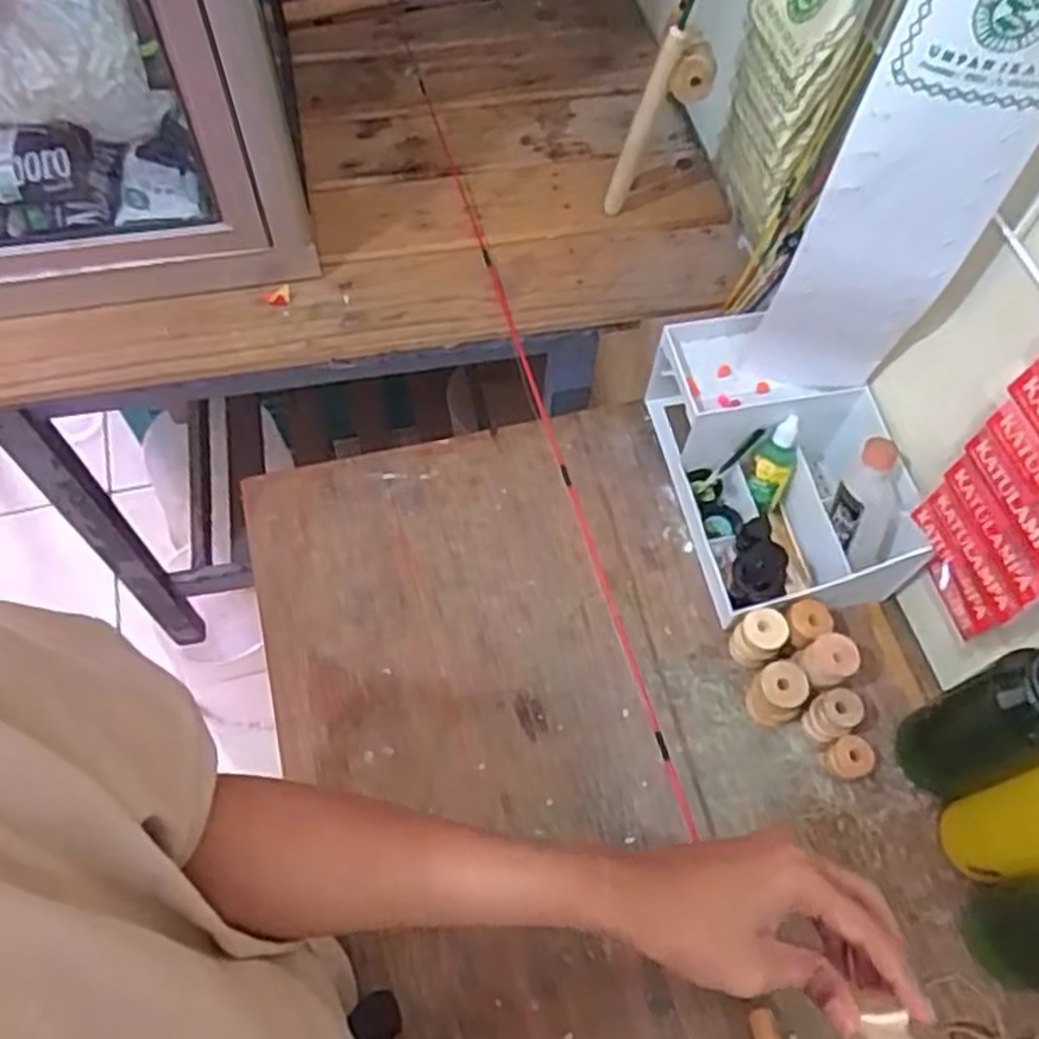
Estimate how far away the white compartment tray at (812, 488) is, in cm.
71.1
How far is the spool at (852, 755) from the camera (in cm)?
64.4
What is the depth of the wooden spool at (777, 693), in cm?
65.0
